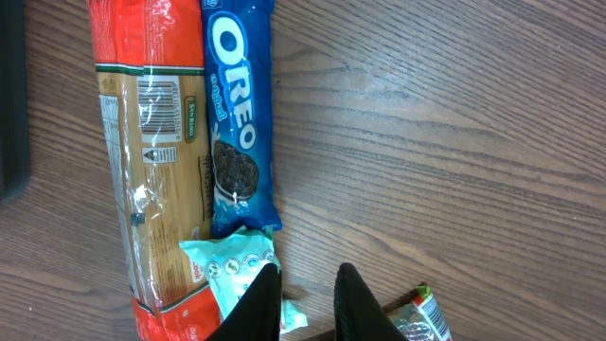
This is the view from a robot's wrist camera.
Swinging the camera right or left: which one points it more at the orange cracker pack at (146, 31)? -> left
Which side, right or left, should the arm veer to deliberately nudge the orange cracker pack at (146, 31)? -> left
